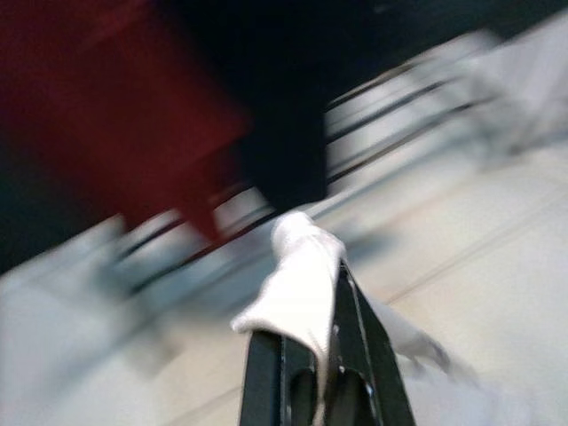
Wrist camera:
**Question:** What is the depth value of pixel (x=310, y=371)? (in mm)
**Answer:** 64 millimeters

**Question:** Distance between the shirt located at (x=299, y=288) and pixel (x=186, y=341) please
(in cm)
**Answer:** 82.5 centimeters

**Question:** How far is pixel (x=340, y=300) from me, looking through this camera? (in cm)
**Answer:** 8.0 centimeters

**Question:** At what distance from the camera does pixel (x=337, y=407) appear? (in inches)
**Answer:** 2.5 inches

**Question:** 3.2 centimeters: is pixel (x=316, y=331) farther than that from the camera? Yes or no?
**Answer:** yes

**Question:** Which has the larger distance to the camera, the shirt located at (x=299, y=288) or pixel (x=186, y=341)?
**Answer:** pixel (x=186, y=341)

